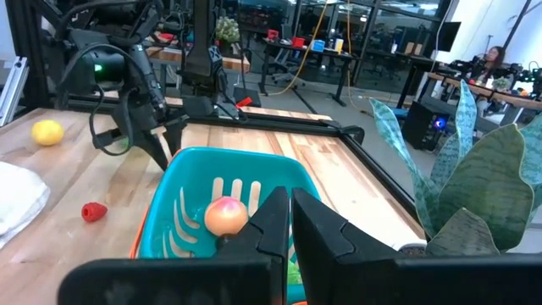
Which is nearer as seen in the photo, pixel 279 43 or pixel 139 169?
pixel 139 169

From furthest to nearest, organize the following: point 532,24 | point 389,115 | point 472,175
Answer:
1. point 532,24
2. point 389,115
3. point 472,175

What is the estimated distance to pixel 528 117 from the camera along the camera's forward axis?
283.0cm

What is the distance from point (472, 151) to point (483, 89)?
11.249ft

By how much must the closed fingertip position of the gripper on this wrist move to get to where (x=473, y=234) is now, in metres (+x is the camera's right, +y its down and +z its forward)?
(0.167, 0.052, 0.126)

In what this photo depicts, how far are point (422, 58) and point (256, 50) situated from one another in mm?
2162

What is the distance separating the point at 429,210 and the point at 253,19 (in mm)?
3713

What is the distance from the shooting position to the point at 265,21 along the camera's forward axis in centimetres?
357.0

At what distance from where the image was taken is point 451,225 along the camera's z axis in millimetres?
249

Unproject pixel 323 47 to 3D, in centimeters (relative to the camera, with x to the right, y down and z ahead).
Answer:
(73.3, -135.6, 355.2)

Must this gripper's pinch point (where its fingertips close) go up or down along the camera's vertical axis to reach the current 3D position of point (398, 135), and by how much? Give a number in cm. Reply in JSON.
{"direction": "up", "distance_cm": 3.7}

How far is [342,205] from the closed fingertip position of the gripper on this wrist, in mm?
505

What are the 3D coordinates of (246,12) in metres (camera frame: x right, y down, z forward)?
(-0.267, -1.786, 3.511)

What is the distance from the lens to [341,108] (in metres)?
3.594

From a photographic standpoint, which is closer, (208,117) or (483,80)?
(208,117)

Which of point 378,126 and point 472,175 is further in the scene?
point 378,126

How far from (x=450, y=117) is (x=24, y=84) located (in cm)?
334.9

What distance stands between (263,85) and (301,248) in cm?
354.2

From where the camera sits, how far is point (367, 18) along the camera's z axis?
400.4 cm

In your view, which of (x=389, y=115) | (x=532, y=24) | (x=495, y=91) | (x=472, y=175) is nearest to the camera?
(x=472, y=175)

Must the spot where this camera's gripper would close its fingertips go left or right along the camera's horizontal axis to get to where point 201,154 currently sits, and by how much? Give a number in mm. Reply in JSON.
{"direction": "left", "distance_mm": 114}

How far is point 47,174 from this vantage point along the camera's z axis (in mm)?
498

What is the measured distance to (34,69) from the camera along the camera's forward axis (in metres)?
0.715

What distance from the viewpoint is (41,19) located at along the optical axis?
0.721 metres

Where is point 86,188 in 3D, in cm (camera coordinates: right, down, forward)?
(-31.9, 6.4, 48.7)

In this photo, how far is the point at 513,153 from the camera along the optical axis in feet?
0.606

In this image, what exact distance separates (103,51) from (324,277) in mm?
412
